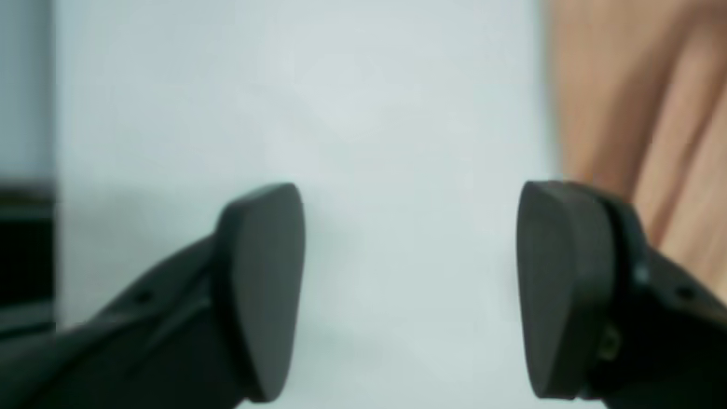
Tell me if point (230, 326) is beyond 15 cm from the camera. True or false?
false
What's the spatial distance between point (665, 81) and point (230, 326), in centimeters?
16.8 cm
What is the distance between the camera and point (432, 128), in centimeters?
21.0 cm
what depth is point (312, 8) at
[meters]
0.236 m
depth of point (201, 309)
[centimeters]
8.1 cm
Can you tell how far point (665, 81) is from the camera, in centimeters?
17.2 cm
